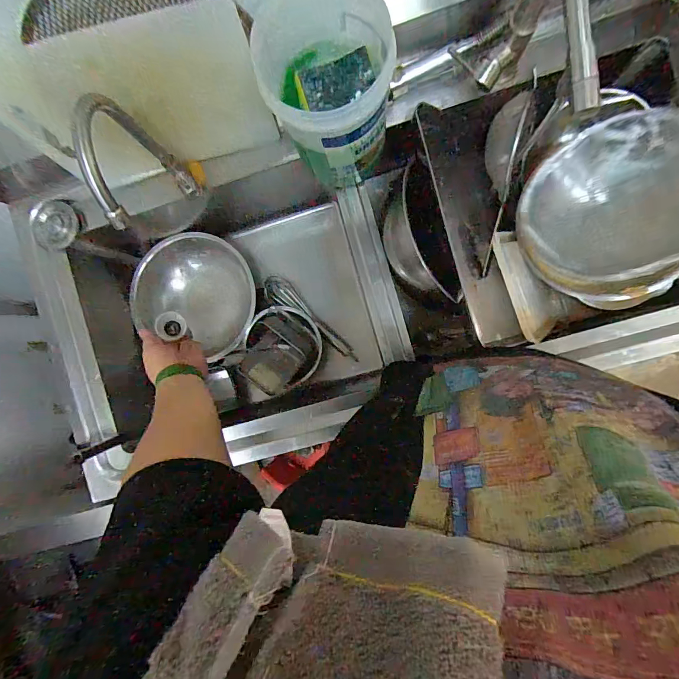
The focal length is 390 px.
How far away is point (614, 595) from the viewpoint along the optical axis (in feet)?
0.564

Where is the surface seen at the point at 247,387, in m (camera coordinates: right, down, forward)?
(-0.202, 0.105, 0.854)

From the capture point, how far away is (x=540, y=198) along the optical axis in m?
0.561

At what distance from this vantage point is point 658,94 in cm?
60.9

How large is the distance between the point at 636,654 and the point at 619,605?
0.018m

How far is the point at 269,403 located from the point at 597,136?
71.7cm

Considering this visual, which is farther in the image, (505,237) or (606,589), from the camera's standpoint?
(505,237)

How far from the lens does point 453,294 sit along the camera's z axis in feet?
1.967

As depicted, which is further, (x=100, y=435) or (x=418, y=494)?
(x=100, y=435)

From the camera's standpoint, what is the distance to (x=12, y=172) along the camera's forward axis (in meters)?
0.674

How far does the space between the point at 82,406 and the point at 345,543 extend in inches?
27.17

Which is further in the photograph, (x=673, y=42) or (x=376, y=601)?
(x=673, y=42)

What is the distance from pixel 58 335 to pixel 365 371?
0.587 metres

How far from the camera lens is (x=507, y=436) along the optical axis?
0.269 metres

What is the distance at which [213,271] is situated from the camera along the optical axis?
0.905m

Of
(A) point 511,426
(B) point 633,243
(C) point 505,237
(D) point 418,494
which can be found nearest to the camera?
(D) point 418,494

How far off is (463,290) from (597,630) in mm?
461

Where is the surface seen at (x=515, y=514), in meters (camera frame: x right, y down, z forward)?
(0.102, 0.102, 0.226)

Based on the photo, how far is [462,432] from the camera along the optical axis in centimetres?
28.7

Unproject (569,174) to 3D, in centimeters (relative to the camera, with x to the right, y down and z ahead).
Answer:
(32.1, -22.9, 54.1)

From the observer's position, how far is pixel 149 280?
0.850 m

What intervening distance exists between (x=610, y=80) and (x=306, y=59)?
1.667ft

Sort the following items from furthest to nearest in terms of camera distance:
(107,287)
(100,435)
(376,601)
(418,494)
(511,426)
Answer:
1. (107,287)
2. (100,435)
3. (511,426)
4. (418,494)
5. (376,601)
